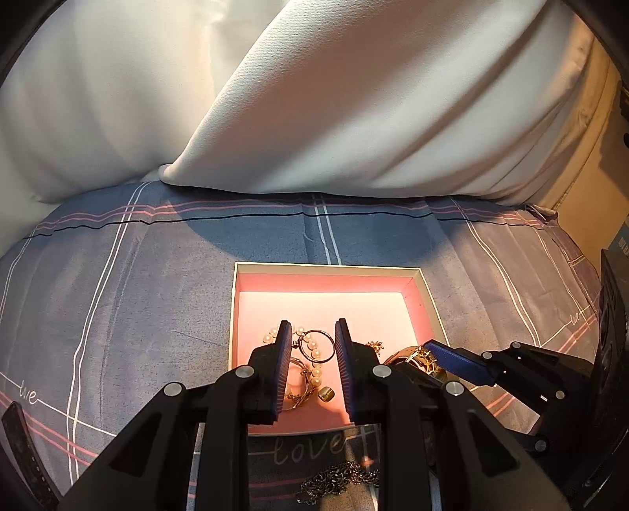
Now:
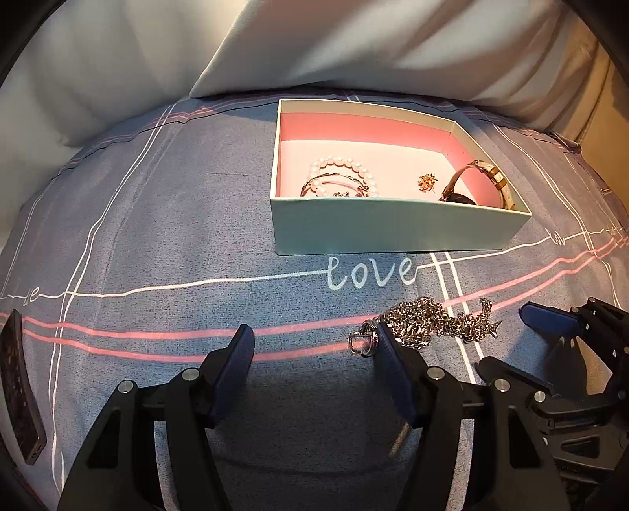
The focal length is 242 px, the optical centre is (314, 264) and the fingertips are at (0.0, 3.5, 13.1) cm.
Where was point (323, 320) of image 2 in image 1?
[271, 482]
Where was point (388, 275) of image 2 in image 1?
[320, 449]
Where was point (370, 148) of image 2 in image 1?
[325, 300]
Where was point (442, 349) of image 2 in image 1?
[356, 492]
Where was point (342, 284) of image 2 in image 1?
[284, 461]
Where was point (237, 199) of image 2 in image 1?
[201, 373]
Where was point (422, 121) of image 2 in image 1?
[383, 273]
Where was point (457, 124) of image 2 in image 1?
[420, 270]
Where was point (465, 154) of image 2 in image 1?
[421, 307]
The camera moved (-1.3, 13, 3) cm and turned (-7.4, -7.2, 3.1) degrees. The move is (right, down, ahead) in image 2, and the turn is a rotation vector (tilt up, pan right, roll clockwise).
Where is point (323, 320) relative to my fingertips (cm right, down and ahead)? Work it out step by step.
Match in image 1: (271, 482)
Lens distortion: too large to triangulate
Depth by eye ≈ 13.0 cm
Right of the camera = (x - centre x) * depth / focal length = (323 - 314) * 13.0 / 242 = 0.5 cm
Down from the camera = (y - centre y) * depth / focal length = (320 - 264) * 13.0 / 242 = 3.0 cm
From the fingertips = (right, down, depth) - fingertips = (0.5, 3.0, 13.0) - (0.0, 3.5, 13.1) = (0.5, -0.5, -0.1) cm
Between the fingers? yes
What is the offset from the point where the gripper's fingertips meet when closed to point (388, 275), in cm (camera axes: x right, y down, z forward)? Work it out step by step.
Match in image 1: (320, 449)
Lens distortion: too large to triangulate
Depth by eye ≈ 15.1 cm
Right of the camera ≈ 4.8 cm
Down from the camera ≈ 0.7 cm
From the fingertips = (right, down, depth) - fingertips = (4.8, 0.7, 15.1) - (0.0, 3.5, 13.1) = (4.8, -2.8, 2.0) cm
Between the fingers? no
